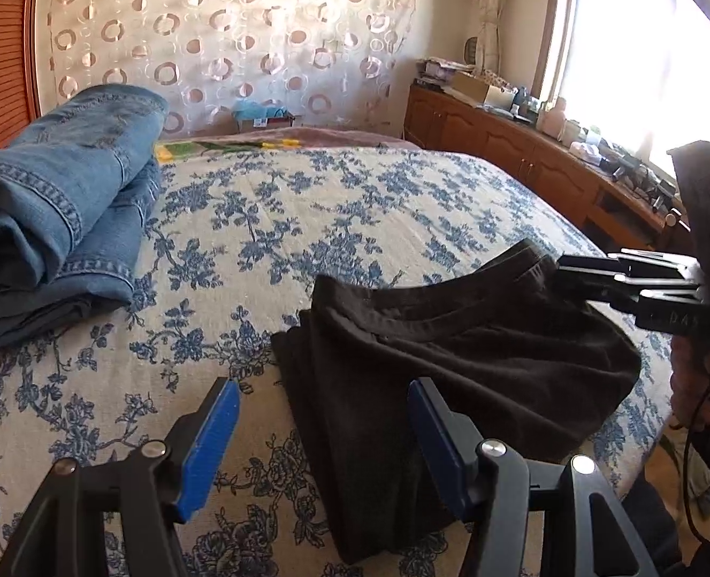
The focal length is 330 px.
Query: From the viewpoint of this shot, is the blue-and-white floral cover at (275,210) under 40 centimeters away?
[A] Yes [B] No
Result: [A] Yes
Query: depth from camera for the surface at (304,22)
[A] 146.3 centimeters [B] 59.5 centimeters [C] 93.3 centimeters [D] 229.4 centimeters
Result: [A] 146.3 centimeters
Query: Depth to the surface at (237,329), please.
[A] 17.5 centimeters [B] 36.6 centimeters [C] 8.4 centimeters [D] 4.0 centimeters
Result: [A] 17.5 centimeters
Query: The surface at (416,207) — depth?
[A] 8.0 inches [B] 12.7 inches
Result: [B] 12.7 inches
